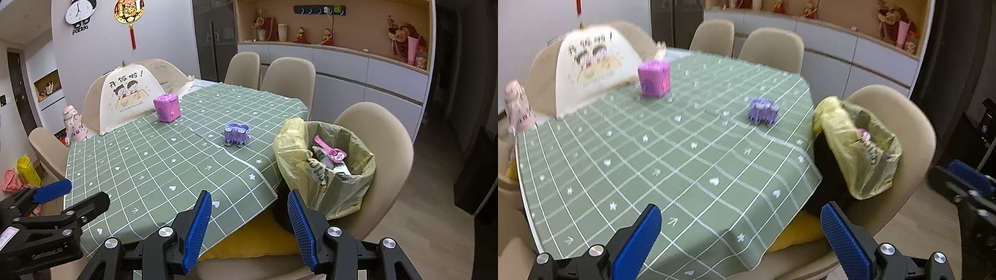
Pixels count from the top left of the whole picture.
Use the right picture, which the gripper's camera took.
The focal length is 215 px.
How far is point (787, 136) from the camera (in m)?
0.465
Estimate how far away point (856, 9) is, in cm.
111.1
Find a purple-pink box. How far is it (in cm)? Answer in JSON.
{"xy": [654, 80], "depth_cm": 53.4}
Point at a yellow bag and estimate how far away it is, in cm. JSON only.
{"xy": [861, 150], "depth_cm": 36.9}
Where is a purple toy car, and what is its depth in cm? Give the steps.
Location: (762, 110)
Edges: (748, 109), (778, 114)
Apparent span = sqrt((778 - 748)**2 + (114 - 109)**2) = 30 px
Real span ~ 6.9 cm
Depth = focal length * real span / apparent span = 215 * 6.9 / 30 = 49.5 cm
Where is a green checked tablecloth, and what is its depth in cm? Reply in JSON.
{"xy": [659, 164], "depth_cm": 37.3}
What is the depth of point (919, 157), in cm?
36.7
